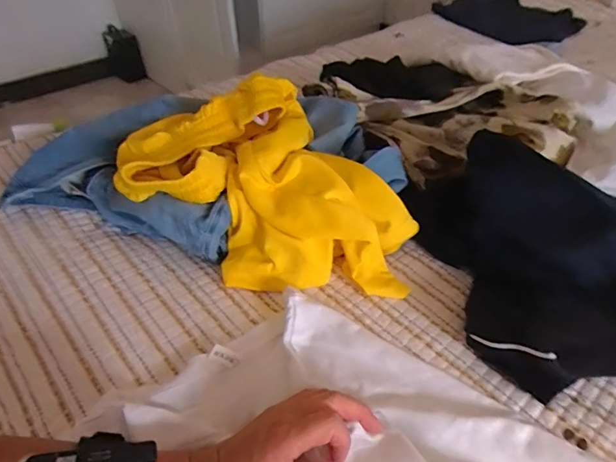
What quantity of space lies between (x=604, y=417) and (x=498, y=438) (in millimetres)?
118

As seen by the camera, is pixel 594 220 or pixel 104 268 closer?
pixel 594 220

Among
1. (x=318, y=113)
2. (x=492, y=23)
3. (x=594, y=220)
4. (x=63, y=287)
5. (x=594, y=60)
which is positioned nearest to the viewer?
(x=594, y=220)

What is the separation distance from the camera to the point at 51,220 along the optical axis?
1.928 ft

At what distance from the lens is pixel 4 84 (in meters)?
1.825

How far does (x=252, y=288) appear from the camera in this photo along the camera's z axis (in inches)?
19.93

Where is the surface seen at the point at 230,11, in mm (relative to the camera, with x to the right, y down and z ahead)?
(-297, -848, 1746)

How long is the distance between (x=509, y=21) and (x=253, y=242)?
3.683 feet

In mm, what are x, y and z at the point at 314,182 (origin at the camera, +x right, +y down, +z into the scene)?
(8, -54, 500)

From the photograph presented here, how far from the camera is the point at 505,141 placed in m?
0.498

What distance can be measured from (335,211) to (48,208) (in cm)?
37.7

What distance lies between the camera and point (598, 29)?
47.69 inches

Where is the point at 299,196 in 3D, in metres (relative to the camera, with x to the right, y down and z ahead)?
(-0.008, -0.038, 0.495)

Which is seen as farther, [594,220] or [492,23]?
[492,23]

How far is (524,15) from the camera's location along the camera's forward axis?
1.228m

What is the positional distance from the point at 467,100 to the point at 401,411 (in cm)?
51.6

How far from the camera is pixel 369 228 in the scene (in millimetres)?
499

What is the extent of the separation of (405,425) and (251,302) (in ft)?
0.683

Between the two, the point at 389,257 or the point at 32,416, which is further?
the point at 389,257

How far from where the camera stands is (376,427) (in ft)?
1.141

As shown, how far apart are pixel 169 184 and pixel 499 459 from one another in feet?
1.320

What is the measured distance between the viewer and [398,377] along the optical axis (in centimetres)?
40.7

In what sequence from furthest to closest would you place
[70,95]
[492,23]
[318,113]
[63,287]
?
[70,95] > [492,23] > [318,113] > [63,287]
